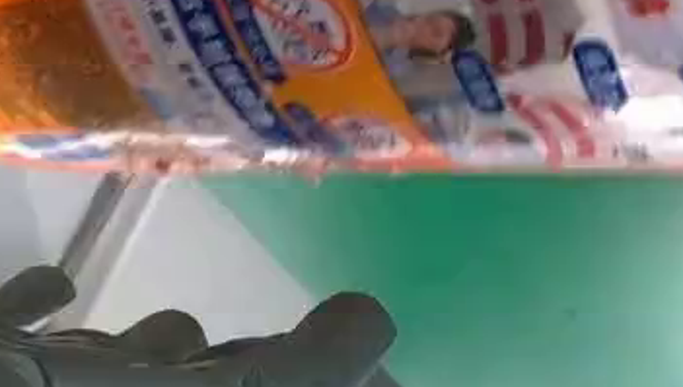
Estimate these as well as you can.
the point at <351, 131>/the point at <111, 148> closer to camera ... the point at <351, 131>
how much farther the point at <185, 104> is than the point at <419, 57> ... 2.3 cm
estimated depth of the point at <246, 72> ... 12.8 cm
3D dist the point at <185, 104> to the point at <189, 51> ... 1.3 cm
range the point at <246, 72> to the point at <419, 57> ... 2.8 cm
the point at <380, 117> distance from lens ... 12.6 cm
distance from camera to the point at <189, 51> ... 12.8 cm
